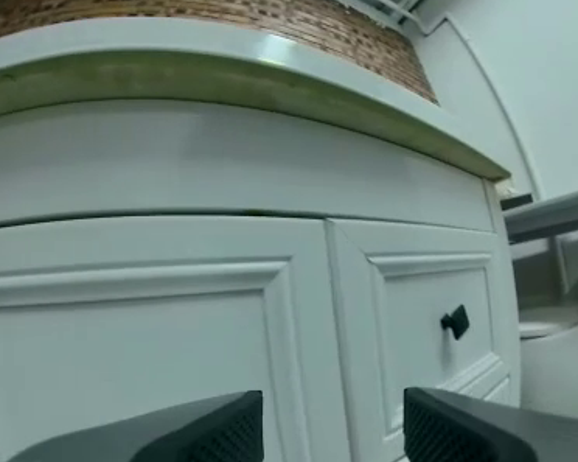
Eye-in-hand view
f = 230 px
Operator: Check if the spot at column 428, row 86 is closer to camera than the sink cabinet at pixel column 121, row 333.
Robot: Nope.
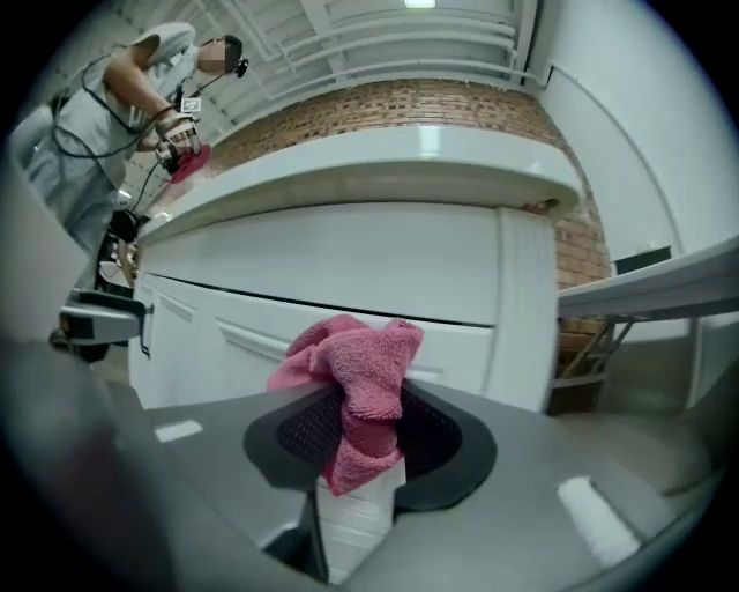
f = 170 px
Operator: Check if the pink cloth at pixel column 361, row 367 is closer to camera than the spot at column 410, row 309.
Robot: Yep.
